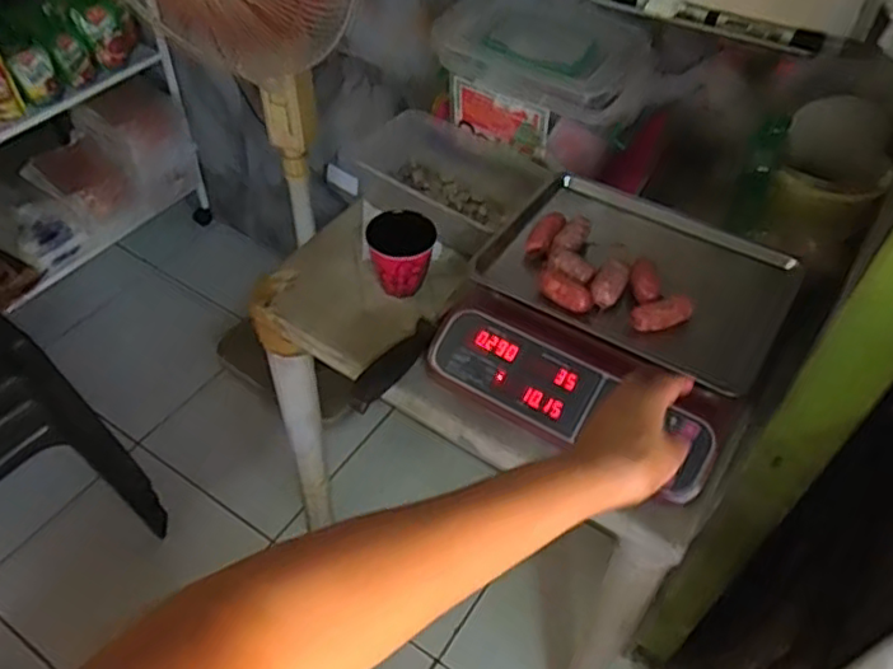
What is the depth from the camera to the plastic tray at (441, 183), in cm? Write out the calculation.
Edge pixels: (365, 138), (515, 216)
Physical size across the line of sight ≈ 24.1 cm
Size in pixels = √((515 - 365)² + (216 - 138)²) = 169 px
Focal length ≈ 740 px
Distance from the camera = focal length · physical size / size in pixels = 740 · 24.1 / 169 = 105.5 cm
